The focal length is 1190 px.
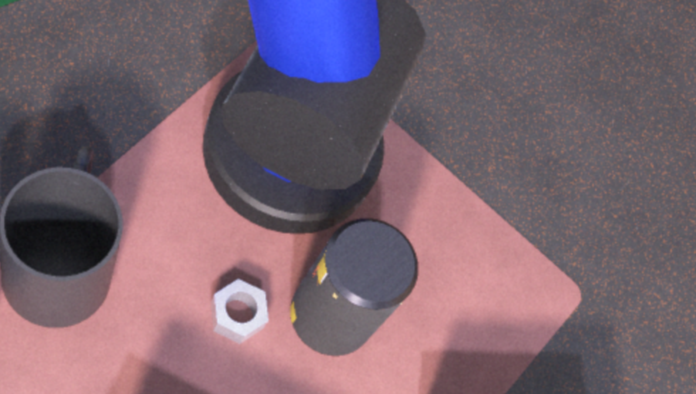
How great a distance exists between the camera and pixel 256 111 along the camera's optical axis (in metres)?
0.82

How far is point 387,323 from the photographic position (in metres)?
0.94

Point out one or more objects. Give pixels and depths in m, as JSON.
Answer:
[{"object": "nut", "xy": [246, 296], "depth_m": 0.901}, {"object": "mug", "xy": [58, 242], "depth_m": 0.889}, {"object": "can", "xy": [354, 286], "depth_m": 0.807}]

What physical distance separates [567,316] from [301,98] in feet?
1.06

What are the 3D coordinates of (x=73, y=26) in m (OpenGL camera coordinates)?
(-0.227, 0.141, -0.971)

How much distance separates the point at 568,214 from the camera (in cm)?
101.9

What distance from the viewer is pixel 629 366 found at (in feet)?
3.20

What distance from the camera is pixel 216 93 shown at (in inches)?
38.51

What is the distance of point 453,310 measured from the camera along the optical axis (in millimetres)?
954

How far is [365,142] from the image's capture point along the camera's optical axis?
2.673 feet

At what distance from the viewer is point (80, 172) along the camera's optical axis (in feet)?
2.65

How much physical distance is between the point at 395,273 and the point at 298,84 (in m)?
0.14

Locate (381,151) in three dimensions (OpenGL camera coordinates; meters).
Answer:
(0.026, 0.036, -0.956)
